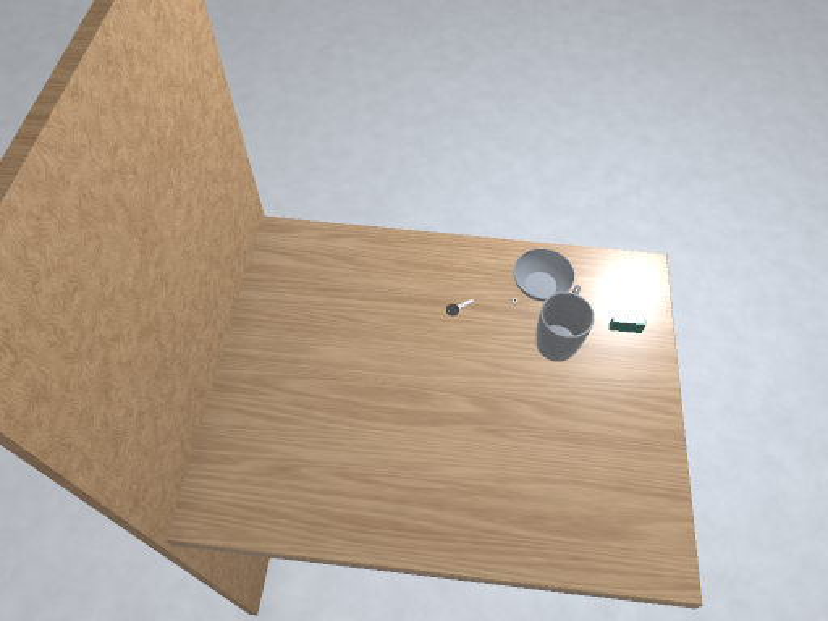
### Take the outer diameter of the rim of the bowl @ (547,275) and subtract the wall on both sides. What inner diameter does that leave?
about 102 millimetres

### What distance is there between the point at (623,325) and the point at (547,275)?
about 159 millimetres

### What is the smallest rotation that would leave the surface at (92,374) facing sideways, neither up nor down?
about 0 deg

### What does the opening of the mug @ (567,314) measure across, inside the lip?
about 77 millimetres

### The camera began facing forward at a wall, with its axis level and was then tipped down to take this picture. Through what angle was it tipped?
about 59 deg

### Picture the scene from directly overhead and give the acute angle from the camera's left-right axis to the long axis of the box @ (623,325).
about 6 deg

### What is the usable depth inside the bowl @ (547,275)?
about 38 millimetres

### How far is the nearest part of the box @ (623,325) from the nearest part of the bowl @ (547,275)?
about 83 millimetres

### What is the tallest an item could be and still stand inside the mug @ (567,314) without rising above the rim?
about 90 millimetres

